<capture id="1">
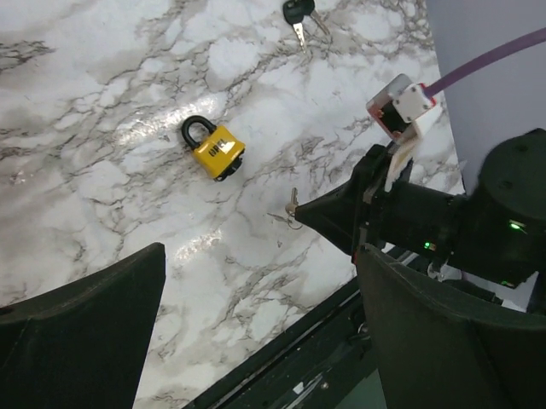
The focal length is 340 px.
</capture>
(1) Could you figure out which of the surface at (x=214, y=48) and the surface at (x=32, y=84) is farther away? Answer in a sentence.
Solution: Measured from the camera, the farther of the surface at (x=214, y=48) and the surface at (x=32, y=84) is the surface at (x=214, y=48).
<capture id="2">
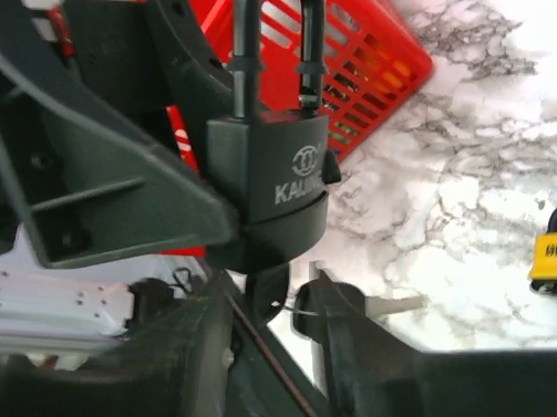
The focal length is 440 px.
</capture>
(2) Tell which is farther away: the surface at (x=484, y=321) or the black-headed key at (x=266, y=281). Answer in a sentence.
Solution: Out of the surface at (x=484, y=321) and the black-headed key at (x=266, y=281), the one further from the camera is the surface at (x=484, y=321).
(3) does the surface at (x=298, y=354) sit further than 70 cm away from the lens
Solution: No
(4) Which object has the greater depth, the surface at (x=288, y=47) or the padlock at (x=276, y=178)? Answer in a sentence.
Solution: Measured from the camera, the farther of the surface at (x=288, y=47) and the padlock at (x=276, y=178) is the surface at (x=288, y=47).
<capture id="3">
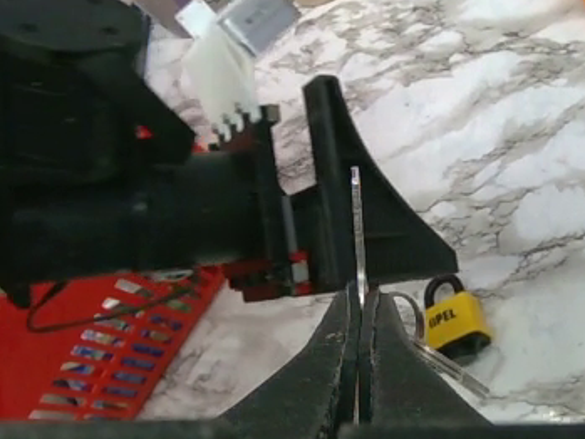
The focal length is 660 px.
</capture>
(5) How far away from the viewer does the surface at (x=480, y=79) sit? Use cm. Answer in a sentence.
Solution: The estimated depth of the surface at (x=480, y=79) from the camera is 54.5 cm.
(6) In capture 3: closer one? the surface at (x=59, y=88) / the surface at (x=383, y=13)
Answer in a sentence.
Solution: Looking at the surface at (x=59, y=88) and the surface at (x=383, y=13), what sits nearer the lens is the surface at (x=59, y=88).
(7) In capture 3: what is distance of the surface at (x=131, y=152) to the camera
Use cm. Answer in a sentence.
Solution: The surface at (x=131, y=152) has a depth from the camera of 27.7 cm.
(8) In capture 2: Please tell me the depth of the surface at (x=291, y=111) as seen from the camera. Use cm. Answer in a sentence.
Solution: Seen from the camera, the surface at (x=291, y=111) lies at a depth of 15.4 cm.
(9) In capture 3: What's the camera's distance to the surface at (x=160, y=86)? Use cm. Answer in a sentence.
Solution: In camera coordinates, the surface at (x=160, y=86) has a depth of 84.5 cm.
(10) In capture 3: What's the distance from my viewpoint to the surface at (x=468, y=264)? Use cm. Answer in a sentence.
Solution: The scene depth at the surface at (x=468, y=264) is 48.6 cm.
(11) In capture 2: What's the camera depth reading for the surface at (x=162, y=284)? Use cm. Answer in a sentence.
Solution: The surface at (x=162, y=284) appears at a camera distance of 63.0 cm.
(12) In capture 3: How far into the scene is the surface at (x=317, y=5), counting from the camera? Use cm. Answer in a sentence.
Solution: The camera is separated from the surface at (x=317, y=5) by 71.7 cm.
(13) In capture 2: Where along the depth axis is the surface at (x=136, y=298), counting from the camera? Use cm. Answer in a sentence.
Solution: The image puts the surface at (x=136, y=298) at a depth of 59.5 cm.
